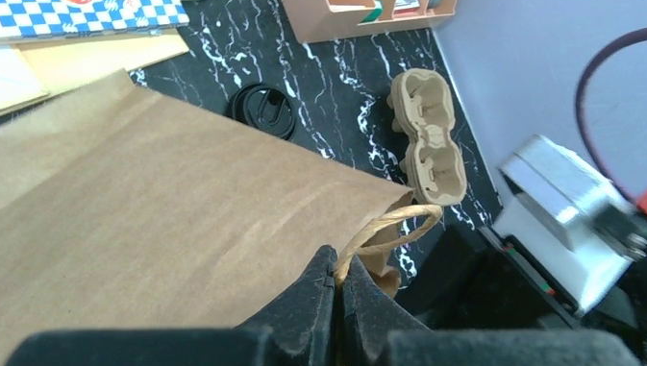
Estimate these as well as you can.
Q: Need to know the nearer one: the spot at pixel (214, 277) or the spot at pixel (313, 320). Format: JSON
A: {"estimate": "spot at pixel (313, 320)"}
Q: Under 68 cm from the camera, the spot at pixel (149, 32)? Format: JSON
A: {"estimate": true}
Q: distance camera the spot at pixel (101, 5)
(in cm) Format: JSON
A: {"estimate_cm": 44.9}
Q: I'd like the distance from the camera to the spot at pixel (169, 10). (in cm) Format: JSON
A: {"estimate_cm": 48.3}
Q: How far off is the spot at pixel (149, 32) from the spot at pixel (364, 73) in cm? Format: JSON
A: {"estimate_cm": 32.0}
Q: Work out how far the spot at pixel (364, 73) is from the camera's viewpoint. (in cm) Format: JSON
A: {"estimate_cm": 66.8}
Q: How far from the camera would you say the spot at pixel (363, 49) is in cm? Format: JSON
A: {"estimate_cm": 67.7}
